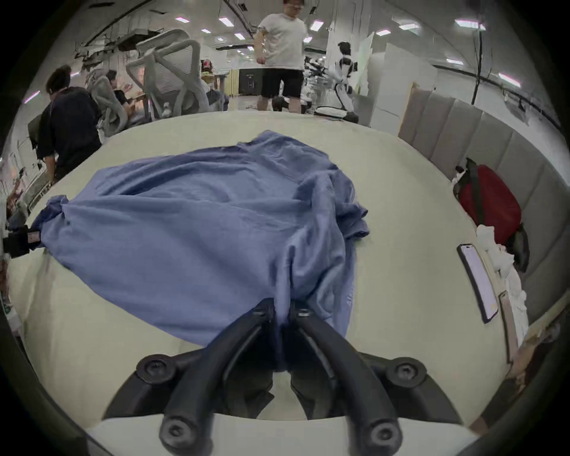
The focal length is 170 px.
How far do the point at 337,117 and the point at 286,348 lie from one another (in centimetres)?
280.1

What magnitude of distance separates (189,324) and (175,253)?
0.07 metres

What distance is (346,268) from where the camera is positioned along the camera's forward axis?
176mm

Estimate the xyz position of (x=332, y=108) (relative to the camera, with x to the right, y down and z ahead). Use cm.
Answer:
(74.6, -187.5, 215.9)

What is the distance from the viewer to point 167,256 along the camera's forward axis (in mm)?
148

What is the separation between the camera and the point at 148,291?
0.12 meters

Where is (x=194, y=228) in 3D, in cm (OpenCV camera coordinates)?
(-9.8, 0.0, 16.7)

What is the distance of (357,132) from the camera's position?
61.6 centimetres

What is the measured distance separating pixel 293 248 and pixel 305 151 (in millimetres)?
224

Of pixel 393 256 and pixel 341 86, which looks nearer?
pixel 393 256

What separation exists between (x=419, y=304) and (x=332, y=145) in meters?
0.44

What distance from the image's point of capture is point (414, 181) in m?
0.36

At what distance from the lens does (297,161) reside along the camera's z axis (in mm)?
284

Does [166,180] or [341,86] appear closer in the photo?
[166,180]

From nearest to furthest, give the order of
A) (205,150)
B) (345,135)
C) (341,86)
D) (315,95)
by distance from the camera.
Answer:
(205,150) → (345,135) → (341,86) → (315,95)

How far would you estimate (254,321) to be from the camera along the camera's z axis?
77 millimetres

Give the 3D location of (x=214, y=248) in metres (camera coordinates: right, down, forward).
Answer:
(-0.069, 0.020, 0.156)

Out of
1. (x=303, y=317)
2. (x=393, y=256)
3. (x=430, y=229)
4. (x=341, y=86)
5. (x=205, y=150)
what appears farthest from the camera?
(x=341, y=86)

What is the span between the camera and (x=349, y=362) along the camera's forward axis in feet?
0.16

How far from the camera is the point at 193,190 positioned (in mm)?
229

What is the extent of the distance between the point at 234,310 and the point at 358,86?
11.599 feet

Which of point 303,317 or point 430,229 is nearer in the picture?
point 303,317

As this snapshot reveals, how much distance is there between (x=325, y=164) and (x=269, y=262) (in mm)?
203
